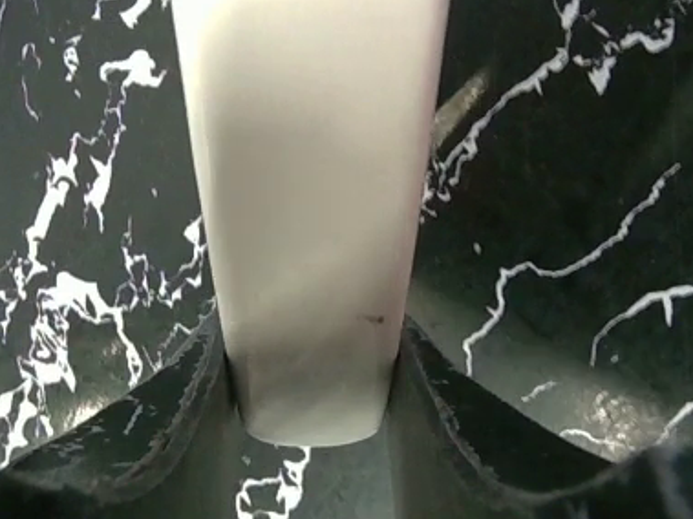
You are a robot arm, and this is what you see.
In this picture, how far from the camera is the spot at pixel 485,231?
About 16 cm.
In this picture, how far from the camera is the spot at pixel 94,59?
About 20 cm.
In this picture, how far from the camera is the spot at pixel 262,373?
About 11 cm.
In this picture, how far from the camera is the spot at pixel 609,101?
About 14 cm.
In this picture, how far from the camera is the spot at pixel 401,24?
About 7 cm.
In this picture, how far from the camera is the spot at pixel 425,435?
About 10 cm.
